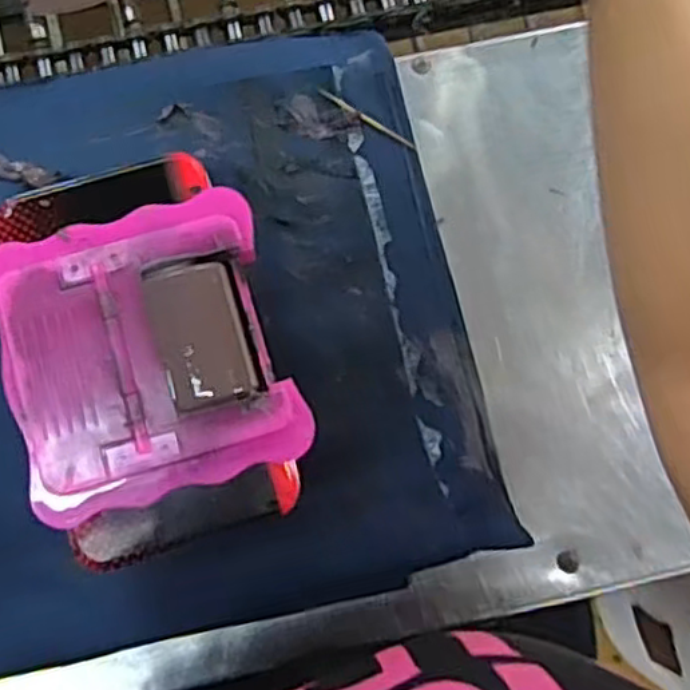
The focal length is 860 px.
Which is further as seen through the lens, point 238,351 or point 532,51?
point 532,51

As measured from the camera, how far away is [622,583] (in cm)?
48.2

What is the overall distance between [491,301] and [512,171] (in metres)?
0.075

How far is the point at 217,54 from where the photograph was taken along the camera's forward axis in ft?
1.541

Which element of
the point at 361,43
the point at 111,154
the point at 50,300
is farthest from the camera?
the point at 361,43

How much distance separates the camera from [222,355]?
32.9 centimetres

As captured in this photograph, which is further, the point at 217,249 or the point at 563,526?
the point at 563,526

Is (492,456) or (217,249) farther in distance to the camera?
(492,456)

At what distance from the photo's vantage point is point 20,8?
1.522 ft

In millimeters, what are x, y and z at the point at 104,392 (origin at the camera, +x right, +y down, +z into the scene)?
(-90, 17, 319)

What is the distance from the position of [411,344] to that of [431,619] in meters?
0.135

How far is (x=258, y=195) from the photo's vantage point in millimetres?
457

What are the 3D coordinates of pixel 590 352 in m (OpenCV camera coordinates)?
(0.127, 0.000, 0.490)

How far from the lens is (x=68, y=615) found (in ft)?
1.407

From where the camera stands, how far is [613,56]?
0.354m

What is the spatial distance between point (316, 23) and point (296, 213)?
12.9 cm

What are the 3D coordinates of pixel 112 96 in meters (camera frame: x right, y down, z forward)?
(-0.128, -0.137, 0.451)

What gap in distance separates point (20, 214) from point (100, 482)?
0.121 metres

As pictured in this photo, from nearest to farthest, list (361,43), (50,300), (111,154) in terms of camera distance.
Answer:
(50,300)
(111,154)
(361,43)

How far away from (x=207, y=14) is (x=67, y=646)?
350 millimetres

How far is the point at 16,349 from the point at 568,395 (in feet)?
0.968

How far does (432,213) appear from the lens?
1.575 ft

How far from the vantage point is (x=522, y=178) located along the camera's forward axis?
493 mm
